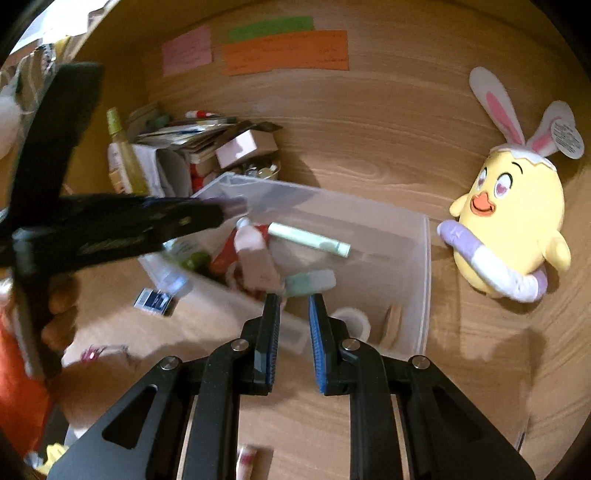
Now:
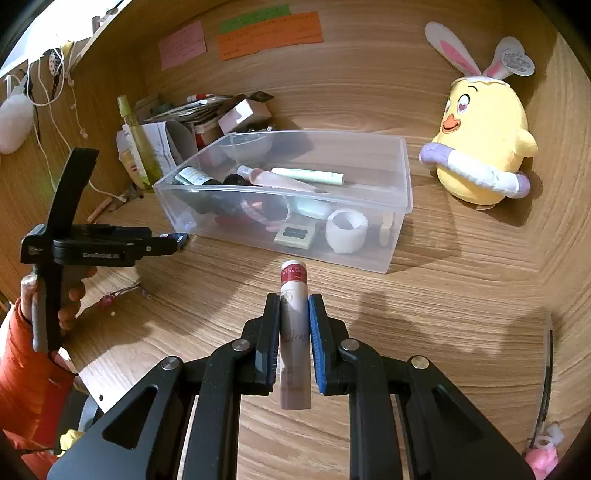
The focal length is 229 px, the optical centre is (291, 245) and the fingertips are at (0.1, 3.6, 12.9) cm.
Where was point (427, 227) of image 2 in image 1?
[432, 323]
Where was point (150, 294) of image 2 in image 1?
[135, 362]
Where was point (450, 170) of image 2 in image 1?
[472, 265]
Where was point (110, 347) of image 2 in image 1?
[98, 406]
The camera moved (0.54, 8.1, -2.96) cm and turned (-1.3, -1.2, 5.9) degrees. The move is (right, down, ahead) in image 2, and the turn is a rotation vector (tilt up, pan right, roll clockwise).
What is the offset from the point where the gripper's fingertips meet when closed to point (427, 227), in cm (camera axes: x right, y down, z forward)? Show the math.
Same point in image 1: (432, 323)
Lens distortion: too large to triangulate
Estimated depth ≈ 22.4 cm
Right of the camera ≈ 15.3 cm
Down from the camera ≈ -2.0 cm
Offset = (right, down, depth) - fingertips = (15.3, -2.0, 22.4) - (0.1, 3.6, 12.9) = (15.2, -5.6, 9.5) cm
Between the fingers? no
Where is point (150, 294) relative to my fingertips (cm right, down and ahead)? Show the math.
Same point in image 1: (135, 362)
Lens distortion: too large to triangulate
Estimated depth ≈ 20.8 cm
Right of the camera ≈ -15.1 cm
Down from the camera ≈ 5.3 cm
Offset = (right, down, depth) - fingertips = (-15.1, 5.3, 20.8) - (0.1, 3.6, 12.9) = (-15.2, 1.7, 7.9) cm
Between the fingers? no
